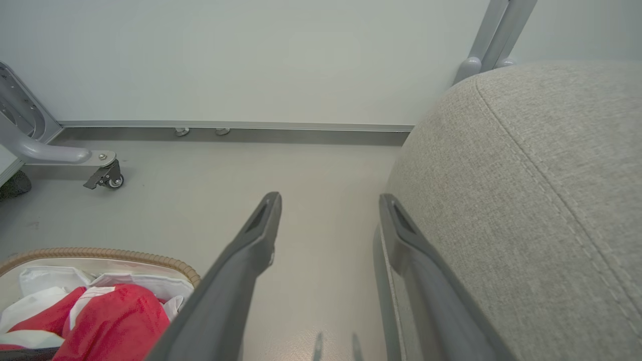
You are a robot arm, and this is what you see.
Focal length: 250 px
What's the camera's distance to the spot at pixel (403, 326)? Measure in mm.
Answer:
258 mm, roughly.
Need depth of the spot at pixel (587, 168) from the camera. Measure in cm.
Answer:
The depth is 13.0 cm.
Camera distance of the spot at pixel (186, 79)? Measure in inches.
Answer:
About 19.9 in.
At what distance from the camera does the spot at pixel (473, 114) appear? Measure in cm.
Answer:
It's about 19.8 cm away.
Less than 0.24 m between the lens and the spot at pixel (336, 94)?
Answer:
No
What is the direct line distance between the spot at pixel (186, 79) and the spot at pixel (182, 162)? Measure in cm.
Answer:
Roughly 20.4 cm.
